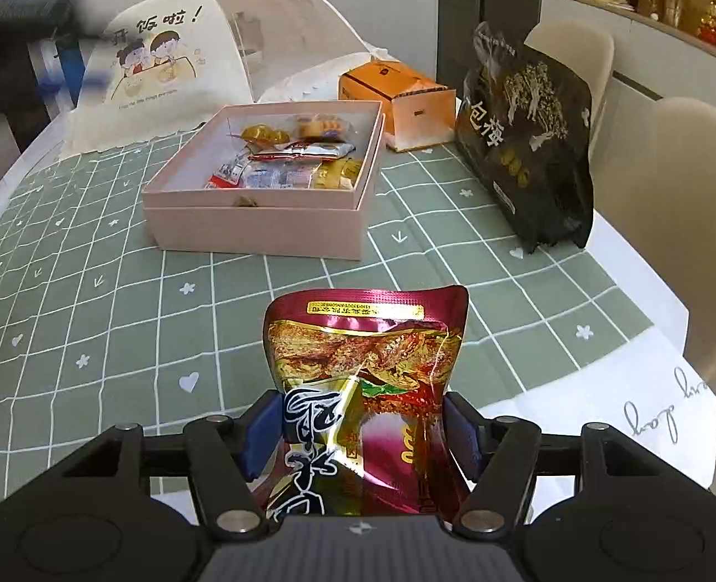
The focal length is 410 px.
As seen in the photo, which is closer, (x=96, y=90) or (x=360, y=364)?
(x=360, y=364)

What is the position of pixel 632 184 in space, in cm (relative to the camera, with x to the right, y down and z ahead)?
(47.2, -18.7, 58.0)

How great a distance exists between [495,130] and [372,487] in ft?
1.196

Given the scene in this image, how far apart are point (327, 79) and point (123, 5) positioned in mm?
1542

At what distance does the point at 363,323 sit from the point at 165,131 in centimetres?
59.1

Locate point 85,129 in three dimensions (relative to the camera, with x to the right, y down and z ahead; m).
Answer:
(-0.472, -0.284, 0.561)

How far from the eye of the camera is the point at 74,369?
26.9 cm

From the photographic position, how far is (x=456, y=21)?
1608 millimetres

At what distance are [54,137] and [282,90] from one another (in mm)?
566

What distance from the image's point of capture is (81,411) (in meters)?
0.243

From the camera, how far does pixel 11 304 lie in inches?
12.75

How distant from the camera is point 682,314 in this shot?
27.9 cm

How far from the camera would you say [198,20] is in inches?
20.92

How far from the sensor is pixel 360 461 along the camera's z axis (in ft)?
0.352

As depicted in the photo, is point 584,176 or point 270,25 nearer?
point 584,176

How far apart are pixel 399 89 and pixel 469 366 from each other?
33.0cm

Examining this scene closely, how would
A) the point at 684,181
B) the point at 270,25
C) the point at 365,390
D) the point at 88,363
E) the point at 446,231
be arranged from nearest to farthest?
the point at 365,390 → the point at 88,363 → the point at 446,231 → the point at 684,181 → the point at 270,25

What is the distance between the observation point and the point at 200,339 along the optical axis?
28.7 cm

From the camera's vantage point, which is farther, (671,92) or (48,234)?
(671,92)

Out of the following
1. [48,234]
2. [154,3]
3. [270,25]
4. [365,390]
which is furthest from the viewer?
[270,25]

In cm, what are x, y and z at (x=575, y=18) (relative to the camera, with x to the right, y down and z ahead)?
(66.1, -84.2, 92.9)

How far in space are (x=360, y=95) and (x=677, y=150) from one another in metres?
0.480

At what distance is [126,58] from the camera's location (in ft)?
1.759
